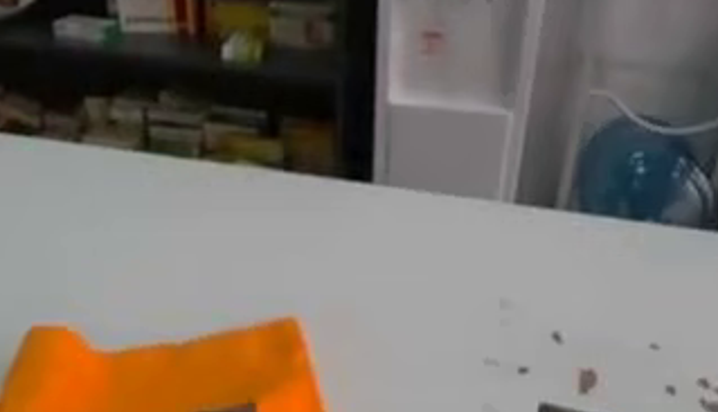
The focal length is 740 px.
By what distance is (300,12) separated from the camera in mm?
1687

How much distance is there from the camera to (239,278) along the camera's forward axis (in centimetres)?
39.9

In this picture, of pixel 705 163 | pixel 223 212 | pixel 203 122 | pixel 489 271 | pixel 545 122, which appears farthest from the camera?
pixel 203 122

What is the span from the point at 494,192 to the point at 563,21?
0.42m

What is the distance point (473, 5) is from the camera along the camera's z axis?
1.35 meters

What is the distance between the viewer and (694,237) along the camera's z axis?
0.44 meters

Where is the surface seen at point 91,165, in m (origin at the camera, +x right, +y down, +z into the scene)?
(-0.183, -0.027, 0.507)

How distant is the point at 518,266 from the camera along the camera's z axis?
1.348 ft

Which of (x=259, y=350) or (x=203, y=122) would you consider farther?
(x=203, y=122)

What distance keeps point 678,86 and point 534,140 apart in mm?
341

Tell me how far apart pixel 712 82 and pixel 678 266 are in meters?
1.42

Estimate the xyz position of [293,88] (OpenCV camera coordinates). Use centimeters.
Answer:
(-16.0, -28.5, 183.3)

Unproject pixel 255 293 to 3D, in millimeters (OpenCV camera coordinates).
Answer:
(-55, 47, 388)

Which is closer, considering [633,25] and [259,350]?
[259,350]

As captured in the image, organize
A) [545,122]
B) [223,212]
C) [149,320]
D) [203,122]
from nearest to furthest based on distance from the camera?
[149,320]
[223,212]
[545,122]
[203,122]

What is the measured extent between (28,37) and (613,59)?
1338 mm

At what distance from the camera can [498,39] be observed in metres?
1.39

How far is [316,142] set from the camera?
1844 millimetres

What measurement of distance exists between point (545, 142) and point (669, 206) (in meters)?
0.33

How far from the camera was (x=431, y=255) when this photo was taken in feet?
1.37

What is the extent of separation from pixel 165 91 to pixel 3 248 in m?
1.60

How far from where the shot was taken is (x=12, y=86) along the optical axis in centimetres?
208.8

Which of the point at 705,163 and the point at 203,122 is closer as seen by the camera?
the point at 705,163
